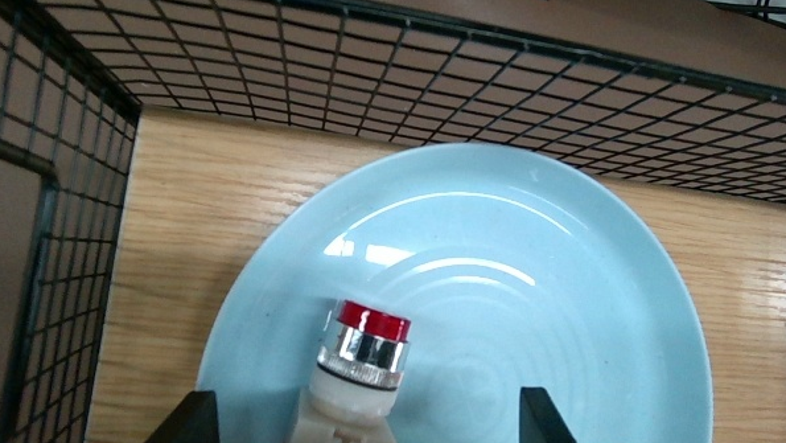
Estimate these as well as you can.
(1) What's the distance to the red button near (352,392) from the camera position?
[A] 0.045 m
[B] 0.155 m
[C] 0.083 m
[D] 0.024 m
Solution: B
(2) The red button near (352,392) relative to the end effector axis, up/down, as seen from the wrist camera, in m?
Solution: up by 0.007 m
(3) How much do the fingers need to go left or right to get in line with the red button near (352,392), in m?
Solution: left by 0.005 m
